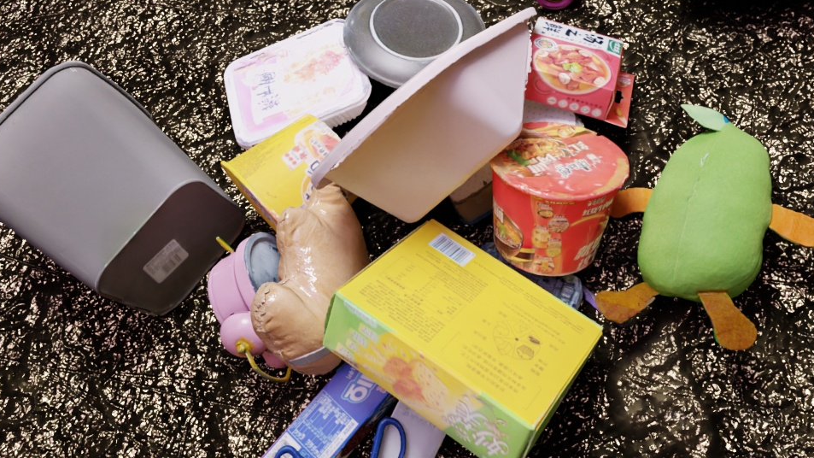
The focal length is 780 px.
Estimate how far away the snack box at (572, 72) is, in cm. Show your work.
Edges: (531, 56), (632, 84)
Real size ≈ 11.6 cm
Size in the image = √((632 - 531)² + (84 - 56)²) = 105 px
Distance from the camera = focal length × real size / size in the image = 780 × 11.6 / 105 = 86.2 cm
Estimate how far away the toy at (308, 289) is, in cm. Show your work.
Edges: (337, 186), (286, 365)
Real size ≈ 18.7 cm
Size in the image = √((337 - 286)² + (365 - 186)²) = 186 px
Distance from the camera = focal length × real size / size in the image = 780 × 18.7 / 186 = 78.4 cm
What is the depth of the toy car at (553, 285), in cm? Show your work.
Edges: (488, 242), (582, 302)
Real size ≈ 11.5 cm
Size in the image = √((582 - 488)² + (302 - 242)²) = 112 px
Distance from the camera = focal length × real size / size in the image = 780 × 11.5 / 112 = 80.1 cm
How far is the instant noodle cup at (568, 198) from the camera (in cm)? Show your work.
Edges: (559, 123), (559, 276)
Real size ≈ 15.4 cm
Size in the image = 276 - 123 = 153 px
Distance from the camera = focal length × real size / size in the image = 780 × 15.4 / 153 = 78.5 cm
